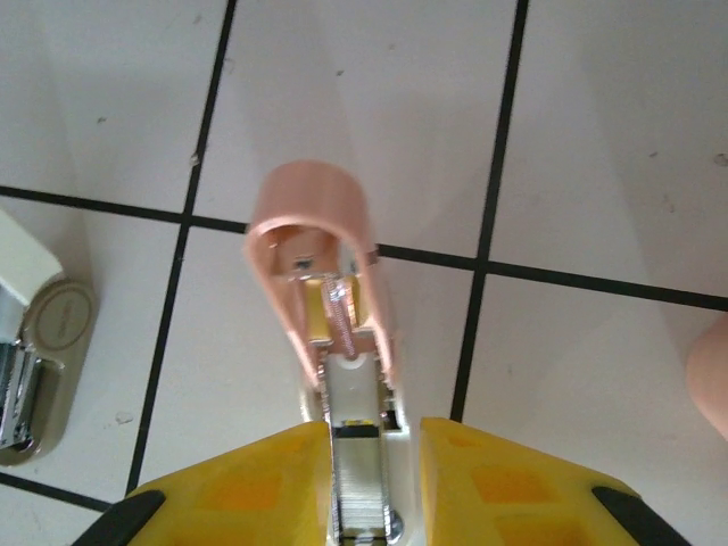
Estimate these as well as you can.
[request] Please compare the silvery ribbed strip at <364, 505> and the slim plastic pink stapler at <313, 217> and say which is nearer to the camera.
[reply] the slim plastic pink stapler
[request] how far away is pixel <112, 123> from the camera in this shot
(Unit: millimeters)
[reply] 163 millimeters
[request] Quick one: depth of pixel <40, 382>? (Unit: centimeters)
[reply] 14.6 centimeters
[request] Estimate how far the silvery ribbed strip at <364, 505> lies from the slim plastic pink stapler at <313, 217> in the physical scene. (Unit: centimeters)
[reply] 8.7 centimeters
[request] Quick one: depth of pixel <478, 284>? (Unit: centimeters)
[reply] 13.7 centimeters
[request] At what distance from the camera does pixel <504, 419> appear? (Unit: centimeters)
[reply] 13.2 centimeters
